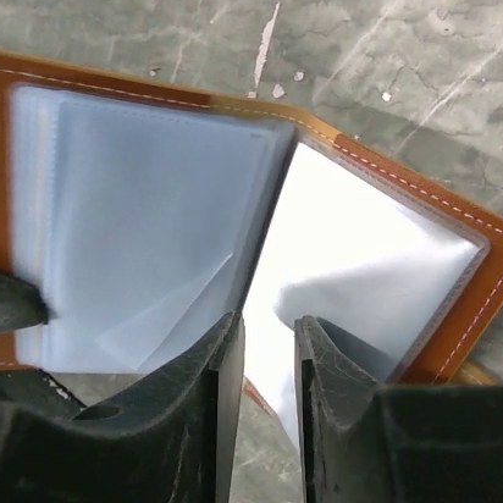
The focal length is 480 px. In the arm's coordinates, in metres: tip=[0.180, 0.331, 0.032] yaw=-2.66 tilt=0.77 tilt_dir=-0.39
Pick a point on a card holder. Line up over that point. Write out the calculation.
Card holder: at (418, 271)
Spot straight below the gripper: (282, 316)
Gap right in the image: about 0.042 m
Gap up in the image: about 0.025 m
Image right, in the arm's axes = (cos(yaw), sin(yaw)) = (cos(-2.66), sin(-2.66)) = (-0.886, -0.463)
Image up, in the arm's axes = (-sin(yaw), cos(yaw)) = (0.463, -0.886)
Move = gap right * image right + gap up * image up = 0.042 * (-0.886, -0.463) + 0.025 * (0.463, -0.886) = (-0.026, -0.042) m
New position = tip + move = (0.180, 0.331) + (-0.026, -0.042) = (0.154, 0.289) m
Length of the move = sqrt((-0.026)^2 + (-0.042)^2) = 0.049 m
Lined up before moving (within 0.02 m)? 0.049 >= 0.02, so no
